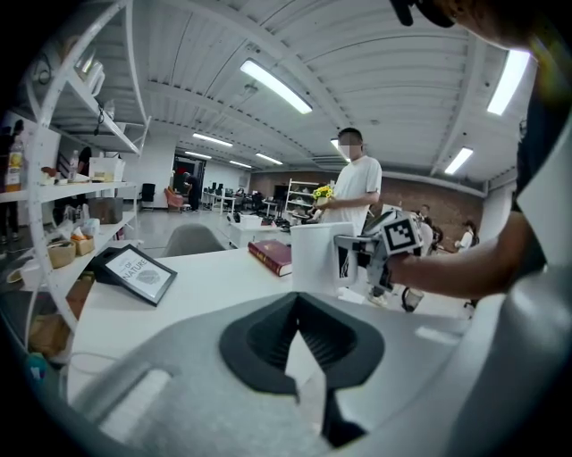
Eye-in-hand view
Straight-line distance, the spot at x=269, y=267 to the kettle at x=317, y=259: eleven inches.
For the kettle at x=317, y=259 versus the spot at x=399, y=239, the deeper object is the kettle at x=317, y=259.
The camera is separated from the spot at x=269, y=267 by twenty-two inches.
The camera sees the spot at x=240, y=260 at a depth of twenty-three inches.
